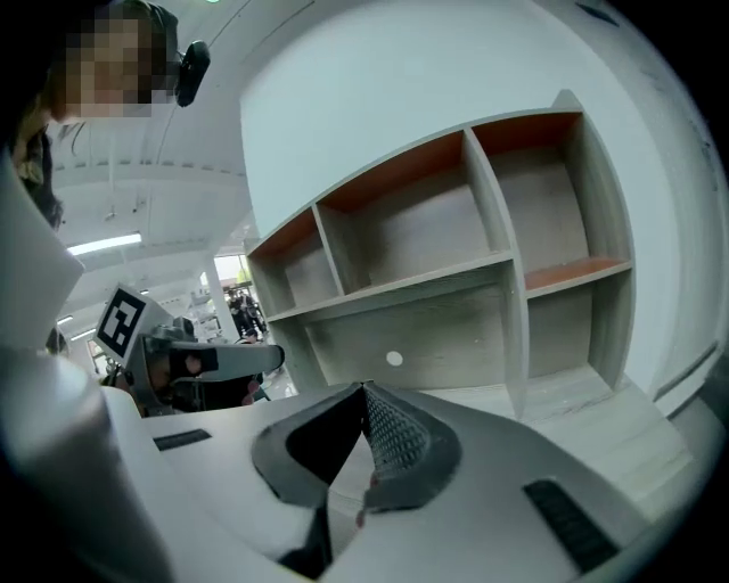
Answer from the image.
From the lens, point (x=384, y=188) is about 14 inches away.
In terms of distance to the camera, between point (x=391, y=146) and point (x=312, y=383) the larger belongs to point (x=312, y=383).
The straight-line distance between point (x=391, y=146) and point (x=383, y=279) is 14 inches.
